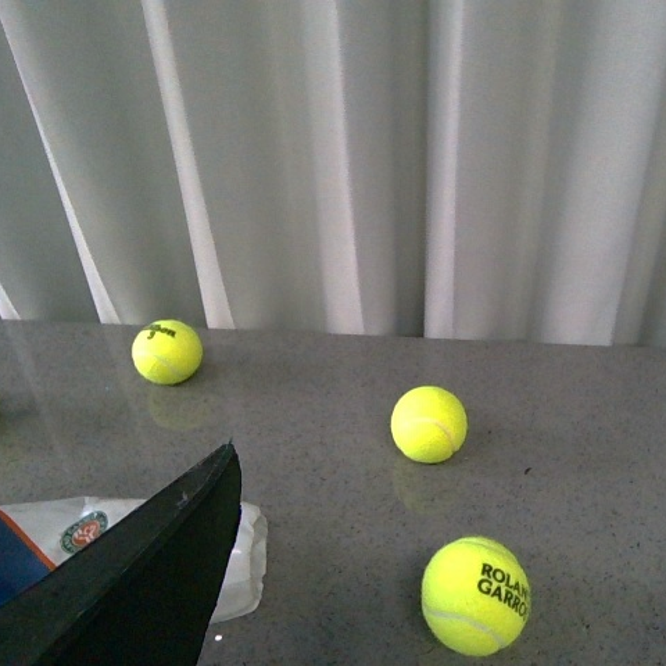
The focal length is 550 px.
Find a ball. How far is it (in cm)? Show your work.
Location: (476, 588)
Opposite edges: (426, 621), (524, 572)
Apparent size = √((524 - 426)² + (621 - 572)²) = 110 px
Actual size ≈ 6.5 cm
Distance from the camera = focal length · actual size / apparent size = 550 · 6.5 / 110 = 32.5 cm
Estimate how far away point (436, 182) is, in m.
0.601
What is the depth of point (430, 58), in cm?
55.2
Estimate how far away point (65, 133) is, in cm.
58.4
